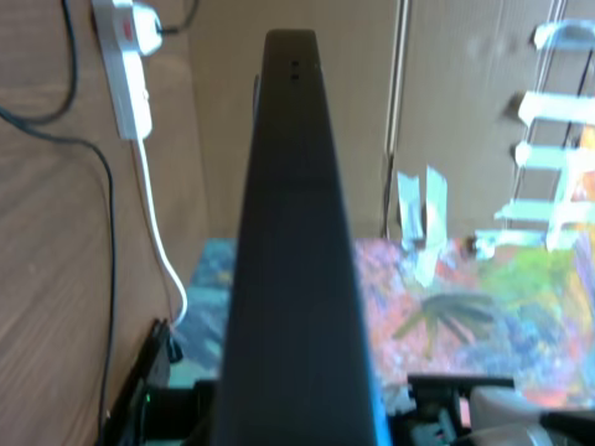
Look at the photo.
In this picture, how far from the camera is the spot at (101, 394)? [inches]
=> About 17.5 in
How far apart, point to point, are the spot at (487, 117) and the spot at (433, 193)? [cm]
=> About 20.6 cm
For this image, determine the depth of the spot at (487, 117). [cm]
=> About 90.1 cm
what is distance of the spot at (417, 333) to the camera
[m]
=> About 1.160 m
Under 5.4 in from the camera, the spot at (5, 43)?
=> No
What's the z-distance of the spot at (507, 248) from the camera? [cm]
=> About 104.1 cm
